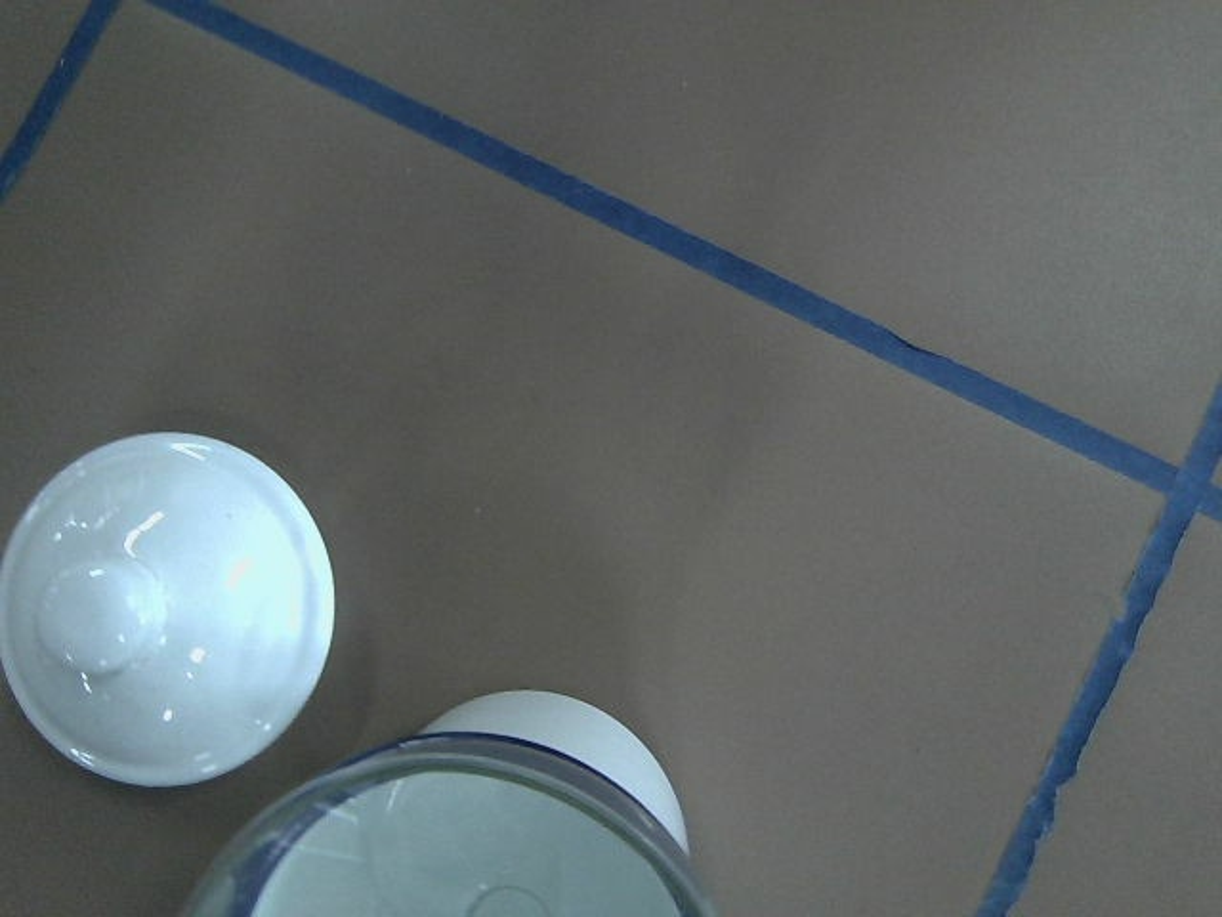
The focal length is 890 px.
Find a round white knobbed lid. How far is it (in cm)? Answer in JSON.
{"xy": [167, 593], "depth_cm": 26.3}
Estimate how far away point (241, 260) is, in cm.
30.1
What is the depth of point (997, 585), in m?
0.278
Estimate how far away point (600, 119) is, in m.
0.298
